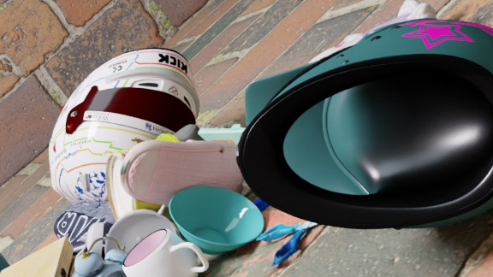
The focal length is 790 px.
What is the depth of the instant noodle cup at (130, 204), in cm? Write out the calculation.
Edge pixels: (161, 133), (161, 214)
Actual span across the line of sight ≈ 11.8 cm
Apparent span = 214 - 133 = 81 px
Distance = focal length * actual span / apparent span = 790 * 11.8 / 81 = 115.1 cm
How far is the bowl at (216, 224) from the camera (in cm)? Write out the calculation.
Edge pixels: (171, 218), (264, 218)
Actual span across the line of sight ≈ 11.8 cm
Apparent span = 264 - 171 = 93 px
Distance = focal length * actual span / apparent span = 790 * 11.8 / 93 = 100.2 cm
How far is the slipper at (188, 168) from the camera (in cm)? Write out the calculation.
Edge pixels: (121, 178), (243, 178)
Actual span across the line of sight ≈ 16.3 cm
Apparent span = 243 - 121 = 122 px
Distance = focal length * actual span / apparent span = 790 * 16.3 / 122 = 105.5 cm
